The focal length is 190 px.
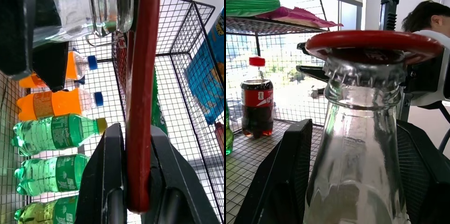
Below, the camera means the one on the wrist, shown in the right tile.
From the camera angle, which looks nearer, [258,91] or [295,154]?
[295,154]

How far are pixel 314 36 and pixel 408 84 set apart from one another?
0.105 meters

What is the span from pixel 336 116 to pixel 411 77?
0.314 ft

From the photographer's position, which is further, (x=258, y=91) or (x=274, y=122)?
(x=274, y=122)

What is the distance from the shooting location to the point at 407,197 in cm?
7.3

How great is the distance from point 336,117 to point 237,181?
0.253m

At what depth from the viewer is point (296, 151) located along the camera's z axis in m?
0.070

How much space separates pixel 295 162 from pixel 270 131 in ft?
1.188

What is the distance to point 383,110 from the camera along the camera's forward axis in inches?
2.90

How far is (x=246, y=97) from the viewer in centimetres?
35.1

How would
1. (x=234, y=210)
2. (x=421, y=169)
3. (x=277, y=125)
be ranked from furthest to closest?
(x=277, y=125) > (x=234, y=210) > (x=421, y=169)

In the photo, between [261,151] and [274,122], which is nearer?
[261,151]

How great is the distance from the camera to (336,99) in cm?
7.6

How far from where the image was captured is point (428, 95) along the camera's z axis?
16.2 centimetres

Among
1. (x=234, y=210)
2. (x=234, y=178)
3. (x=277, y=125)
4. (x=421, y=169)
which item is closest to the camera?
(x=421, y=169)

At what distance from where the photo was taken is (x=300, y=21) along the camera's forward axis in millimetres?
268

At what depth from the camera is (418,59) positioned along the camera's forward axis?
0.239 feet

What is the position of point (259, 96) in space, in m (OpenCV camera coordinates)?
(-0.152, -0.030, 0.353)

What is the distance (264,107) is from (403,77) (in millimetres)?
342

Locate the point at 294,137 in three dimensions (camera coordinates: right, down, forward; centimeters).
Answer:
(-1.8, 1.1, 7.6)

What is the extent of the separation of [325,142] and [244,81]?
13.00 inches

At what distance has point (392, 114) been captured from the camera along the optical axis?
0.246ft

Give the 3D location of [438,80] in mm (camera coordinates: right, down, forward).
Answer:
(83, -26, 153)
